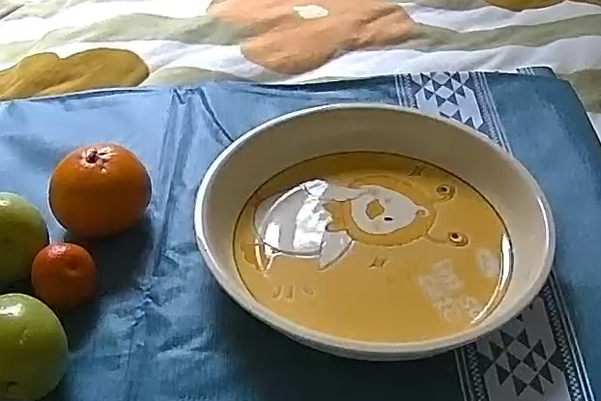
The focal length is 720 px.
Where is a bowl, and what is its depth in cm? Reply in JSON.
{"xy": [307, 134], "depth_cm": 45.9}
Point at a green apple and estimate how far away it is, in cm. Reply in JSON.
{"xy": [13, 339], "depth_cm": 32.9}
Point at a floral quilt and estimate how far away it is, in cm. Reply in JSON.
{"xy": [425, 8], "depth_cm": 100.5}
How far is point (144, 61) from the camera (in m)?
0.907
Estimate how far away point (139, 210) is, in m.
0.421
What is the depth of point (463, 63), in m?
0.901
